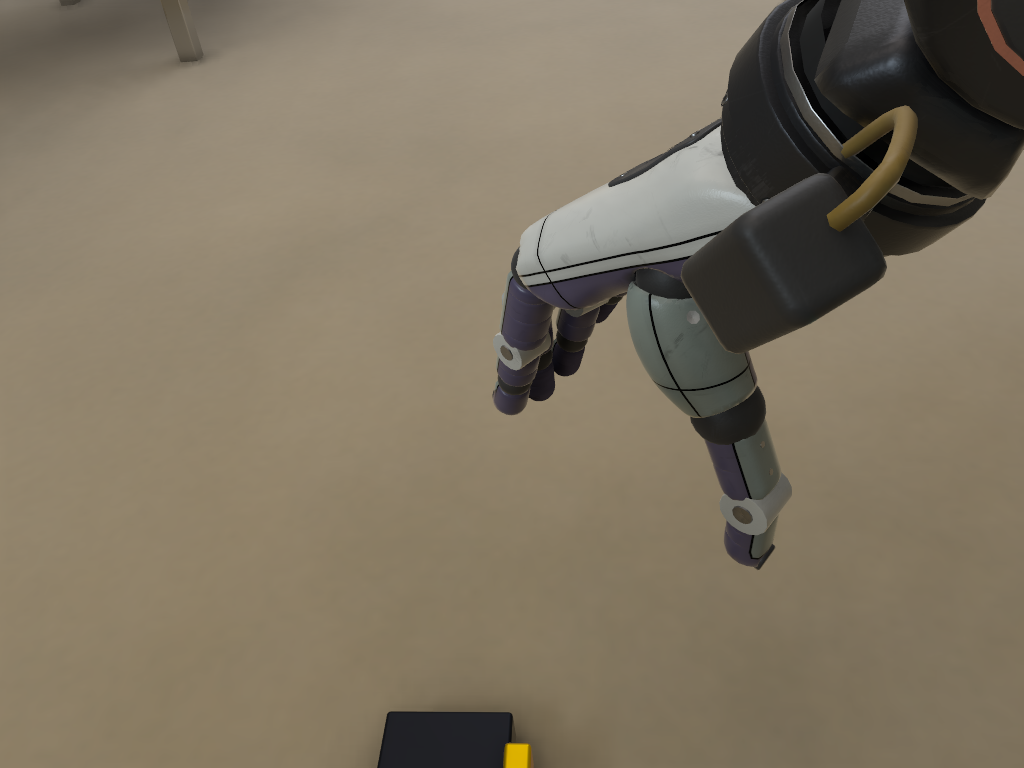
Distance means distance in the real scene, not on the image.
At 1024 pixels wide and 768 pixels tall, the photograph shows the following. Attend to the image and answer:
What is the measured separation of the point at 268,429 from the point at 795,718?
0.390 meters

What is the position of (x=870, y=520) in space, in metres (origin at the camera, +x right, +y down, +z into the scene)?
(0.210, 0.080, 0.479)

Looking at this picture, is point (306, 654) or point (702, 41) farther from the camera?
point (702, 41)

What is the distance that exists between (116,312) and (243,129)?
42.7 cm

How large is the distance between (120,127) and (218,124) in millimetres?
143

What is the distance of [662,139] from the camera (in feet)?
3.048

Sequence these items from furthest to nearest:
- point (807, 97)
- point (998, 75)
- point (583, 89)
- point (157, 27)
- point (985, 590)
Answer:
point (157, 27) → point (583, 89) → point (985, 590) → point (807, 97) → point (998, 75)

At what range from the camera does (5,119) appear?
46.36 inches

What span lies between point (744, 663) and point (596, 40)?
1053 mm

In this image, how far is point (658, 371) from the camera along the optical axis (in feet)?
0.768

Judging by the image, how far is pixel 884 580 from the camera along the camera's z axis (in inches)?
17.54

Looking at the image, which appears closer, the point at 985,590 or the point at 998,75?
the point at 998,75

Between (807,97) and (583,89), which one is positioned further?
(583,89)

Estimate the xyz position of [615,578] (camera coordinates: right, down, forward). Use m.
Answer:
(0.058, 0.110, 0.462)

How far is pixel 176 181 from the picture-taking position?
37.46 inches

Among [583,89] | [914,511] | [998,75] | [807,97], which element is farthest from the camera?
[583,89]

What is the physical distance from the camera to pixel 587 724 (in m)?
0.396

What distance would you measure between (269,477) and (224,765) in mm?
198

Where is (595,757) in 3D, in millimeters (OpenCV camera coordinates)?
(39, 175, 383)

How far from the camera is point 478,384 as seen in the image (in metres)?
0.609

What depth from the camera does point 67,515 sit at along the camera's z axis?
537 millimetres

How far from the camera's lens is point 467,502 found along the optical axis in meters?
0.517

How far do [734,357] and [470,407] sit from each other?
0.371 meters
